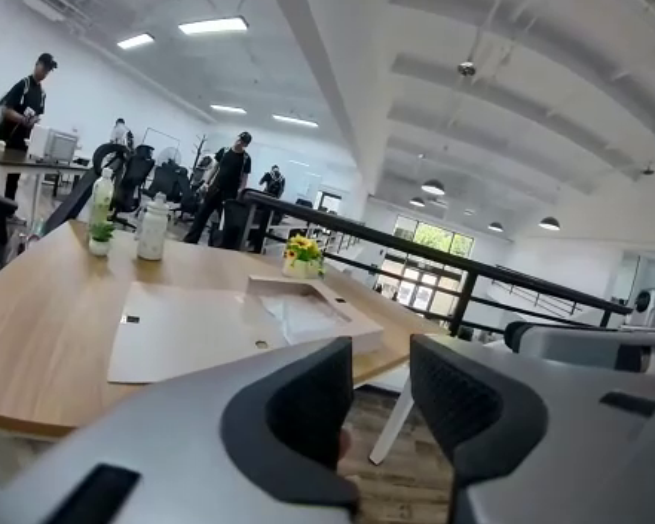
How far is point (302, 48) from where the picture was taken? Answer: 1256 mm
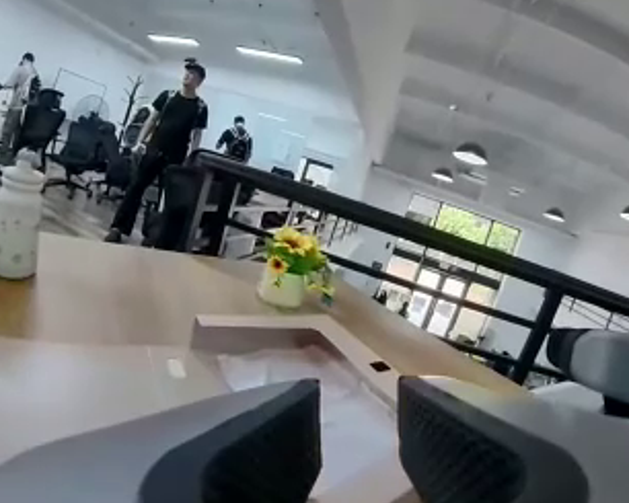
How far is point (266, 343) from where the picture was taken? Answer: 458 mm
